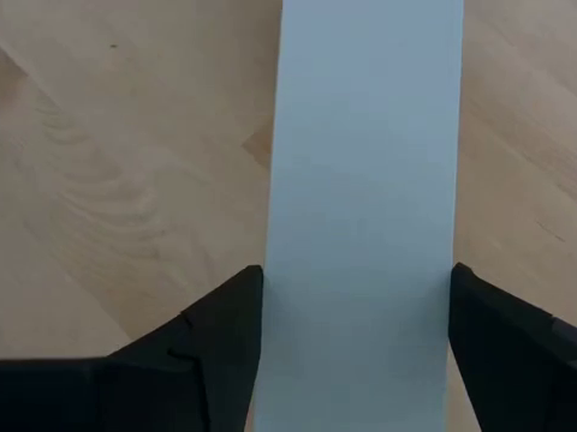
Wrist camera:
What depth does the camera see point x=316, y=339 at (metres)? 0.103 m
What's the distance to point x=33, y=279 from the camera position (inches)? 6.5 in
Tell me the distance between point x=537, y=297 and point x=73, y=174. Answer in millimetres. 210 mm
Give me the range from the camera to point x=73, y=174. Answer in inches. 6.8 in
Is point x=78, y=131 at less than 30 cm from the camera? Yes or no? yes
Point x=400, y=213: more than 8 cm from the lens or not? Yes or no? yes
